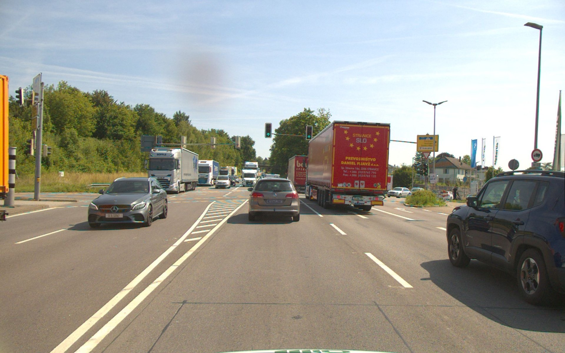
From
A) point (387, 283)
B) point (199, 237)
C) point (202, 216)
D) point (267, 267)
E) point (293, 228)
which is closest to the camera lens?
point (387, 283)

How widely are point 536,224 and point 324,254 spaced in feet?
14.4

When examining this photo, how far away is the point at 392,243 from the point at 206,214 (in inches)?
400

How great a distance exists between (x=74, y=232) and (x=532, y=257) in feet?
38.6

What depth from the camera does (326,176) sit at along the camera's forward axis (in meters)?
23.6

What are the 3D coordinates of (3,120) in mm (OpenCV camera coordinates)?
(-7282, -1305, 12176)

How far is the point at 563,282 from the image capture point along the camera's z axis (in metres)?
5.42

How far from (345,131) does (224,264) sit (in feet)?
44.9

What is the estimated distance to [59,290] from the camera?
21.4 feet

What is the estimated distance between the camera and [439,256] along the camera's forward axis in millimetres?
9599

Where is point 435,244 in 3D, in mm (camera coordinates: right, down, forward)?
(3564, 1614, 11436)

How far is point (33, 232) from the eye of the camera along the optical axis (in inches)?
534

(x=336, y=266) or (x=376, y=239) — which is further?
(x=376, y=239)

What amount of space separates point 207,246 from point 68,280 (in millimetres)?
3617

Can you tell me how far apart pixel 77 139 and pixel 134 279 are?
71971 millimetres

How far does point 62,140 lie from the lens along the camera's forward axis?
7162 cm

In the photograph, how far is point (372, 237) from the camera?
12.3 m

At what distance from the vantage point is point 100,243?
36.8 feet

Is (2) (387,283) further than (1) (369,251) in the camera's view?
No

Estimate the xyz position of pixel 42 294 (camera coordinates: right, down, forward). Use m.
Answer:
(-3.30, 1.55, 6.40)

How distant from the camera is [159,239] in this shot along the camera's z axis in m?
11.7

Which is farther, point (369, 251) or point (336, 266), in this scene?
point (369, 251)

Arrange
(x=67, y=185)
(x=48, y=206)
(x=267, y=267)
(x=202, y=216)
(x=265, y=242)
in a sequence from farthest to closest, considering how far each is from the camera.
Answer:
(x=67, y=185) → (x=48, y=206) → (x=202, y=216) → (x=265, y=242) → (x=267, y=267)
